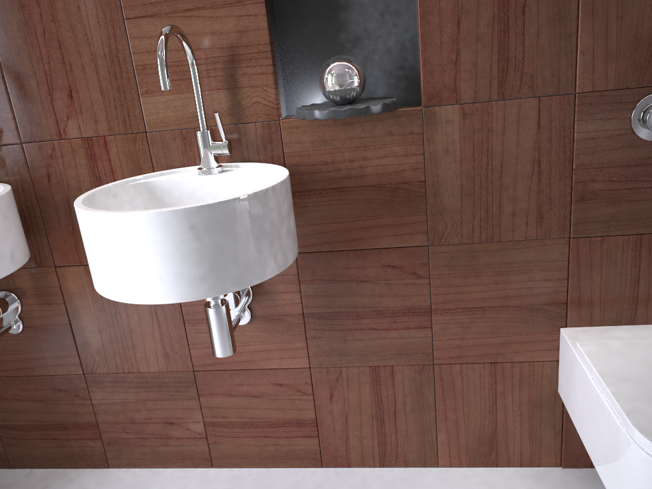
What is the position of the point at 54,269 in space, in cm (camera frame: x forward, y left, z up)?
(145, 70, -6)

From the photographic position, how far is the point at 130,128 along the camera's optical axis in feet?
4.30

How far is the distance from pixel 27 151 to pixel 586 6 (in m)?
1.28

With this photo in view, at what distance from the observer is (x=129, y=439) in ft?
5.28

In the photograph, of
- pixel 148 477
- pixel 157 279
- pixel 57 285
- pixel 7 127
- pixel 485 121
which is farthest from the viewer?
pixel 148 477

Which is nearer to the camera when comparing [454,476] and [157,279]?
[157,279]

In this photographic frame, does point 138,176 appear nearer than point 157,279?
No

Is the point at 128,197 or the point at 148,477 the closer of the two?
the point at 128,197

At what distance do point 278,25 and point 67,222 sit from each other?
27.8 inches

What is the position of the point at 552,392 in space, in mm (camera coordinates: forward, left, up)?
(1409, -565, -369)

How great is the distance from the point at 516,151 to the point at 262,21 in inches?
24.2

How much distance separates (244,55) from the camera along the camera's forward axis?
123 centimetres

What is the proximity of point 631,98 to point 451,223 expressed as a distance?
44 centimetres

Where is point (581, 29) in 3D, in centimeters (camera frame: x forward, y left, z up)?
(113, -51, 43)

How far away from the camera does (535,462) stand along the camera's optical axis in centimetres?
148

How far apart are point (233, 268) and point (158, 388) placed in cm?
72

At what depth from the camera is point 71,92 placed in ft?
4.26

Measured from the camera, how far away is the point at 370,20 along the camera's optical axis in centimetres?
128

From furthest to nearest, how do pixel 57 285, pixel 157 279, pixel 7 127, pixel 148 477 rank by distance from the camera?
pixel 148 477, pixel 57 285, pixel 7 127, pixel 157 279

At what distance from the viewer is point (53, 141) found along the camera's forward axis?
4.40 feet

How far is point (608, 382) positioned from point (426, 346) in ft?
1.44

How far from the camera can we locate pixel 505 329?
53.8 inches

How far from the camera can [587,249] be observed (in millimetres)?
1277
